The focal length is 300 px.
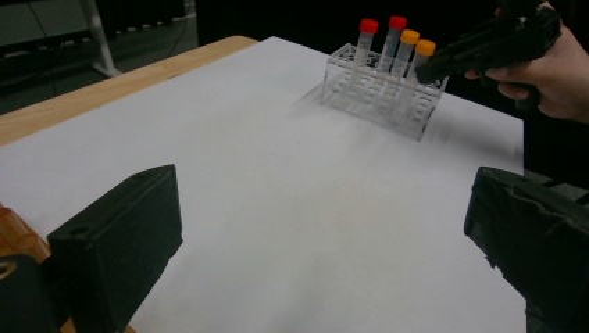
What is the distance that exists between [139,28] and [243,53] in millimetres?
2088

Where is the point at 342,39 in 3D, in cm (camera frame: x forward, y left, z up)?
(107.8, -17.1, 45.8)

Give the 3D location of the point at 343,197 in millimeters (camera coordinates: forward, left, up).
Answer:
(315, -51, -32)

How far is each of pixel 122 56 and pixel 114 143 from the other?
1903 mm

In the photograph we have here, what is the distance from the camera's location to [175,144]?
0.348 meters

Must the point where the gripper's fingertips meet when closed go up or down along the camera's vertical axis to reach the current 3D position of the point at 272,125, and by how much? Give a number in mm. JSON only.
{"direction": "up", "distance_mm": 63}

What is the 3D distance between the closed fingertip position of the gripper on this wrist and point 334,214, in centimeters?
18.9

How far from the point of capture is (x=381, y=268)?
0.257m

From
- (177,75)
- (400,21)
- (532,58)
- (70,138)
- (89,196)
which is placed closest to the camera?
(89,196)

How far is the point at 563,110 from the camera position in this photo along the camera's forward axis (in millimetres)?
347

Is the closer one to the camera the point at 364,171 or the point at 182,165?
the point at 182,165

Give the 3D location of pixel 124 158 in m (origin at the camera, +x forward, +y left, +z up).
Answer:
(0.322, 0.182, 0.009)

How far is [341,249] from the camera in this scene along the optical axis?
0.267 meters

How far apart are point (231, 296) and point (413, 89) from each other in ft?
1.061

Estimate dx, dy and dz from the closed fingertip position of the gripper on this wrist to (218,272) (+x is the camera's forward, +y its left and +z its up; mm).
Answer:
(124, 69, -76)

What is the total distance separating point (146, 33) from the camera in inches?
86.43

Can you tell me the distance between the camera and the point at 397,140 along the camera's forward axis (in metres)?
0.407

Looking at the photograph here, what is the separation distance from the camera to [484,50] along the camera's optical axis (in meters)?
0.321

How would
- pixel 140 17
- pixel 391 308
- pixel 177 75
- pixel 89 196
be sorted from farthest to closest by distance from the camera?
pixel 140 17 → pixel 177 75 → pixel 89 196 → pixel 391 308

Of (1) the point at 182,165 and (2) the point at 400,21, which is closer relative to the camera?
(1) the point at 182,165

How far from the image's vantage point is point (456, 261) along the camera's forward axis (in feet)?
0.890

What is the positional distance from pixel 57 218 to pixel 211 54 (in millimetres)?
430

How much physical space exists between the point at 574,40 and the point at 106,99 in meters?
0.582

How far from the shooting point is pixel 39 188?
0.916 ft

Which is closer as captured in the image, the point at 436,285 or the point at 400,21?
the point at 436,285

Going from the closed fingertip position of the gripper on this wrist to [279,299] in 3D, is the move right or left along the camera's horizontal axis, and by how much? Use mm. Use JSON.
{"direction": "left", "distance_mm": 21}

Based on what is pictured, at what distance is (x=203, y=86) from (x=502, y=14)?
39.9cm
